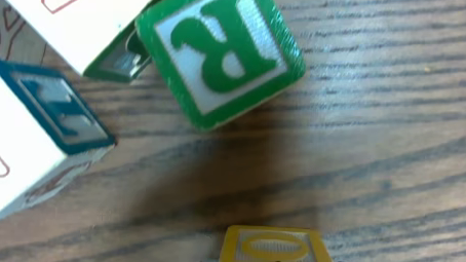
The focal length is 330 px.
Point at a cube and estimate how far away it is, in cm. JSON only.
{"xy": [216, 36], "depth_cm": 7.5}
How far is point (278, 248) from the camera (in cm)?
9.1
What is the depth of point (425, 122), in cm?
10.8
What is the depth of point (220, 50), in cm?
7.5
